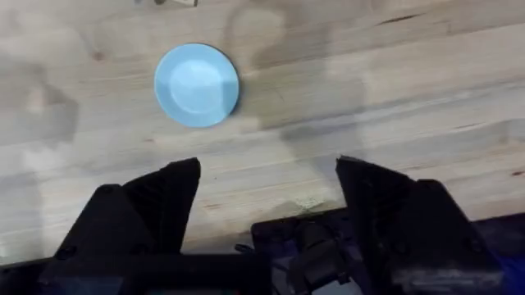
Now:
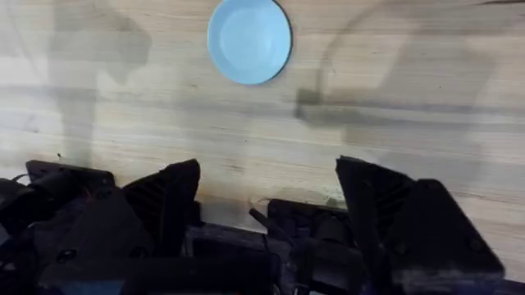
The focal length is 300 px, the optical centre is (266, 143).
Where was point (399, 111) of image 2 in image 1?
[341, 118]
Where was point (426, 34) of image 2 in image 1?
[346, 53]
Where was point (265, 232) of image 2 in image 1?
hidden
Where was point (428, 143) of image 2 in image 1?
[369, 137]
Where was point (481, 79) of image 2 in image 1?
[393, 79]
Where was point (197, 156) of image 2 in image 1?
hidden
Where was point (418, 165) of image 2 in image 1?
[366, 156]
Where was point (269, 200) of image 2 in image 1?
[250, 226]
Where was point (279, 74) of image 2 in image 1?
[234, 110]
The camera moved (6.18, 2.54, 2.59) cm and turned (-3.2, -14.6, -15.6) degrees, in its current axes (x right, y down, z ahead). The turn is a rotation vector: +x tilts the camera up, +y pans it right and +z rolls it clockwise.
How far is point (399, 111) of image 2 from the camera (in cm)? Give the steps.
Match in image 1: (341, 118)
Lens distortion: small
Corrected for the turn = (341, 118) rotated by (3.2, 14.6, 15.6) degrees = (436, 132)
Parallax in x = 436 − 399 = 37 px
Pixels from centre = 436 − 266 = 170 px
Depth = (focal length × move right − pixels from centre × move ahead) / parallax = (300 × 6.18 − 170 × 2.59) / 37 = (1854 − 440.3) / 37 = 1413.7 / 37 = 38.2 cm
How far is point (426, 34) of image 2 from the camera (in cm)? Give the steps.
Match in image 1: (346, 53)
Lens distortion: small
Corrected for the turn = (346, 53) rotated by (3.2, 14.6, 15.6) degrees = (466, 62)
Parallax in x = 466 − 426 = 40 px
Pixels from centre = 466 − 266 = 200 px
Depth = (focal length × move right − pixels from centre × move ahead) / parallax = (300 × 6.18 − 200 × 2.59) / 40 = (1854 − 518) / 40 = 1336 / 40 = 33.4 cm
